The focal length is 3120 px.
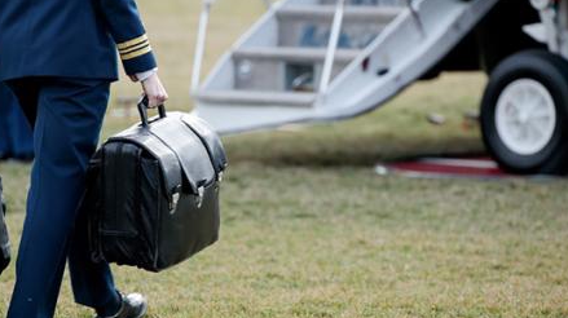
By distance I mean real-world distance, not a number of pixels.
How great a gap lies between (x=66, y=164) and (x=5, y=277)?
3.55 meters

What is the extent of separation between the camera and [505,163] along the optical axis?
817 inches

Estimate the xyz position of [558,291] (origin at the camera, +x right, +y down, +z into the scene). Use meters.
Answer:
(1.17, 0.57, 13.35)

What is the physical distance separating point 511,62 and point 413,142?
16.2ft

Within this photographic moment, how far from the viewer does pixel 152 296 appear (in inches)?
516

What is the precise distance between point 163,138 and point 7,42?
619 millimetres

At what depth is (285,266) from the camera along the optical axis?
1456cm

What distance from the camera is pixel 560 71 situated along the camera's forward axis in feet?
65.8

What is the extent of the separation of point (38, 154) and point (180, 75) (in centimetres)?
2629

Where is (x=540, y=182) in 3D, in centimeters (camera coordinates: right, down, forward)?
(164, 15, 2001)

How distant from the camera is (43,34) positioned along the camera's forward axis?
1036 centimetres

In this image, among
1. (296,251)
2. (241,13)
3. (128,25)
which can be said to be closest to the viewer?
(128,25)

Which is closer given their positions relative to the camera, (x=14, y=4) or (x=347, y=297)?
(x=14, y=4)

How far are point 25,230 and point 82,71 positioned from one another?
0.63 meters

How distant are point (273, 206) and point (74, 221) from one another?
7.84 metres

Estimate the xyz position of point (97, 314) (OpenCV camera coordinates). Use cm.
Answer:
(-67, 56, 1124)

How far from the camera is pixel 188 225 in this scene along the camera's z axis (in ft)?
34.6

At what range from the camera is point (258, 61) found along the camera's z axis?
72.7 ft

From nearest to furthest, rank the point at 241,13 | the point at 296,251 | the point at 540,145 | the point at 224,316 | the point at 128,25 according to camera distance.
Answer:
the point at 128,25 < the point at 224,316 < the point at 296,251 < the point at 540,145 < the point at 241,13

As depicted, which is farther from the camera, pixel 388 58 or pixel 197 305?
pixel 388 58

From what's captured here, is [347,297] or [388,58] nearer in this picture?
[347,297]

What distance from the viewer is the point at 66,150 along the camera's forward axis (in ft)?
34.2

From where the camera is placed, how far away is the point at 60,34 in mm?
10342
